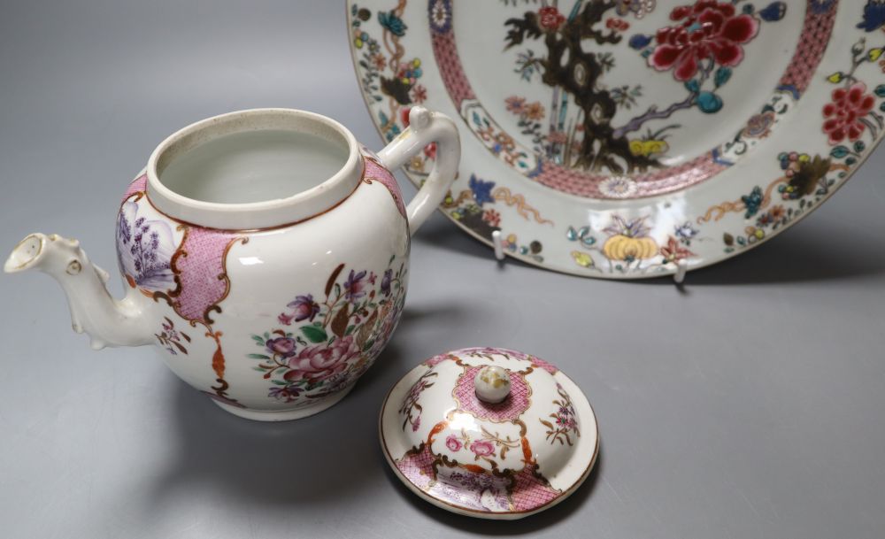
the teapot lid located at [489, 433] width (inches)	4
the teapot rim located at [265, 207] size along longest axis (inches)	4
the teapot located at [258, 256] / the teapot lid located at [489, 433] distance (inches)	5
